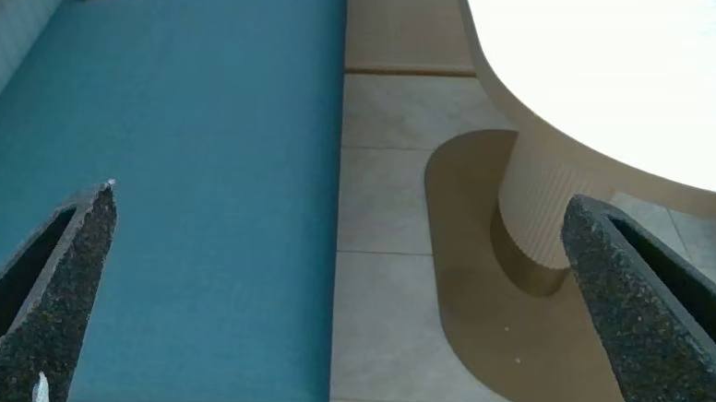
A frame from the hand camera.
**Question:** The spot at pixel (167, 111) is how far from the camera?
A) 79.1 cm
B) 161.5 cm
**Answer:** A)

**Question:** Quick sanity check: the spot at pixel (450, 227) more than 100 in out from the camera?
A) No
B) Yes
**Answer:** A)

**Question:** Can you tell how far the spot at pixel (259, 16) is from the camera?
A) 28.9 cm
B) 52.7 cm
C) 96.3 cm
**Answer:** C)

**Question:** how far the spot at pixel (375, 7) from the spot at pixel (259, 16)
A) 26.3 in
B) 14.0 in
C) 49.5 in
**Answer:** A)

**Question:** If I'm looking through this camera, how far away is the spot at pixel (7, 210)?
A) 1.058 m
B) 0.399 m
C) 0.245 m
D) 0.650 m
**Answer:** D)

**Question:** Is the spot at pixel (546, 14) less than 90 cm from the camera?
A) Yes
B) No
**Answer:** A)

